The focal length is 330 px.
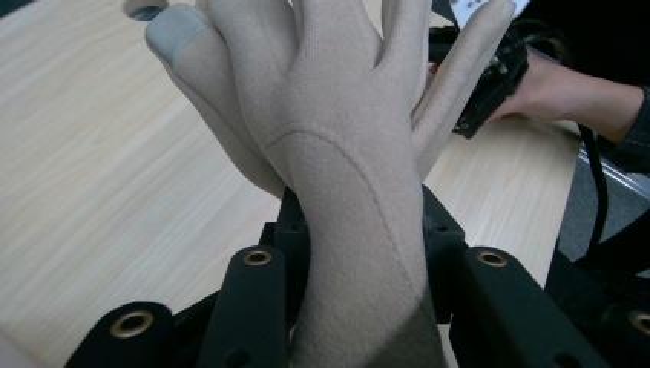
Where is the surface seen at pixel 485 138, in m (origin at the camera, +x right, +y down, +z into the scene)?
(0.186, -0.051, 0.380)

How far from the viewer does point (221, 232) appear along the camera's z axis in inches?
11.22

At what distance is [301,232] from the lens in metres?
0.08

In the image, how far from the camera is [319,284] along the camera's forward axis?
75 millimetres

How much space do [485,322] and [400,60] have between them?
0.231 ft

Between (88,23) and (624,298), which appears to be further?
(624,298)

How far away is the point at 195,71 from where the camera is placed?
105 millimetres

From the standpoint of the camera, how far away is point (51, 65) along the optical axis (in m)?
0.33

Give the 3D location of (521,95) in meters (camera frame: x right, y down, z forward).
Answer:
(0.195, -0.086, 0.323)

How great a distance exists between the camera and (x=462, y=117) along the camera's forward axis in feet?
1.00

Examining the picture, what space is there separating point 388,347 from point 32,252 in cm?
30.2

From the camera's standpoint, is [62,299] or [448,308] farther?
[62,299]

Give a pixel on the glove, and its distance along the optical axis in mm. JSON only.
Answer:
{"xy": [338, 138], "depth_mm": 83}

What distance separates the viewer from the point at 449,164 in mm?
356

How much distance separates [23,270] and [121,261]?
67mm

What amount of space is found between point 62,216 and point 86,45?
0.19m

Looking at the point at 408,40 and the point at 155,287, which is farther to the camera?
the point at 155,287

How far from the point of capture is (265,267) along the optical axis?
69mm
